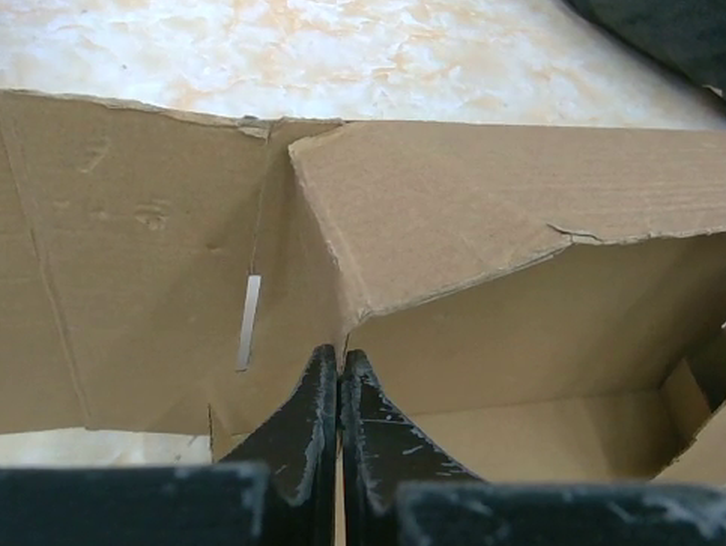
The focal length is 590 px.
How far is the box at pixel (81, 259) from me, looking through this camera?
The camera is 7 in from the box at pixel (81, 259).
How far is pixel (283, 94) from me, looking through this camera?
The camera is 16 in from pixel (283, 94).
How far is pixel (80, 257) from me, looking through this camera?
The camera is 7 in from pixel (80, 257).
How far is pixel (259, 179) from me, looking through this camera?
The camera is 7 in from pixel (259, 179).
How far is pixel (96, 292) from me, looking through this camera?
The camera is 7 in from pixel (96, 292).
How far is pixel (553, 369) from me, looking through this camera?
The camera is 12 in from pixel (553, 369).
